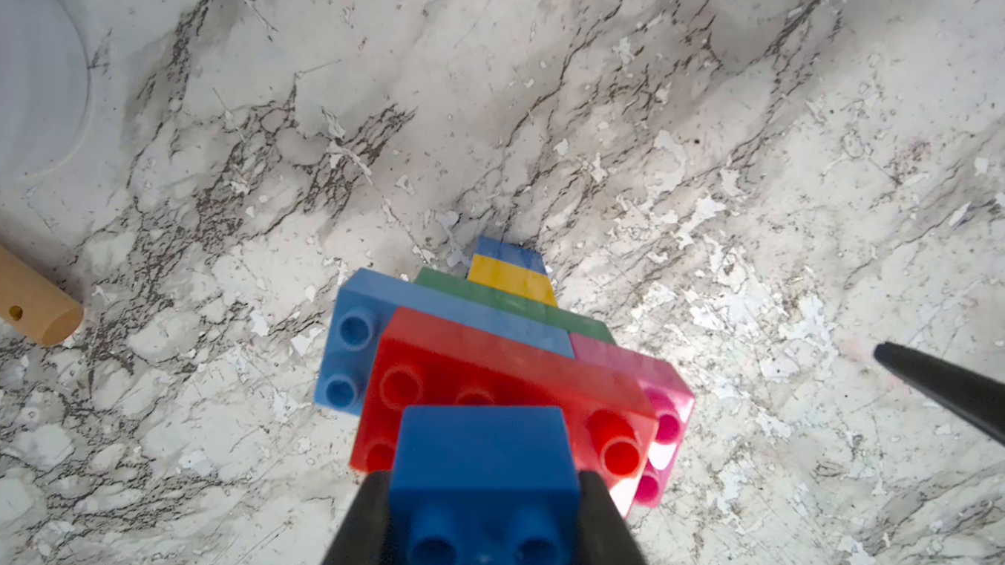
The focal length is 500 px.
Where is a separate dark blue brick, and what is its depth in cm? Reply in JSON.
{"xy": [487, 477], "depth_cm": 7.3}
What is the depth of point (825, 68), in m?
0.22
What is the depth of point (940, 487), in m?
0.25
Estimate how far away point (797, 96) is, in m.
0.23
